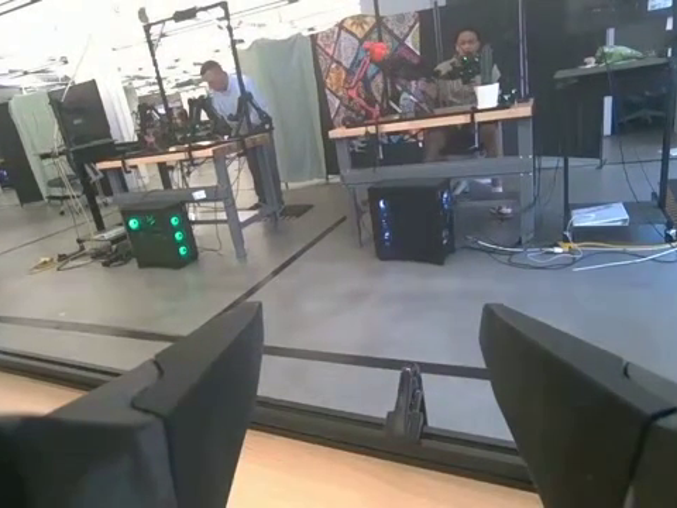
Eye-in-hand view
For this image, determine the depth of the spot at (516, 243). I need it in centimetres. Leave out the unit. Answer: 278.4
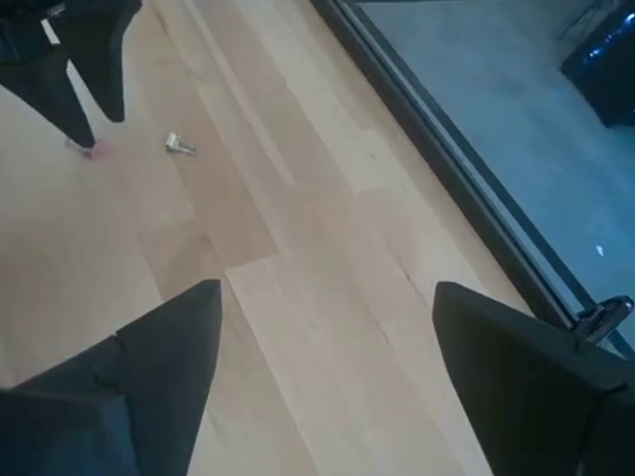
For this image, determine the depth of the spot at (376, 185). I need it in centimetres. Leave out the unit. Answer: 41.3
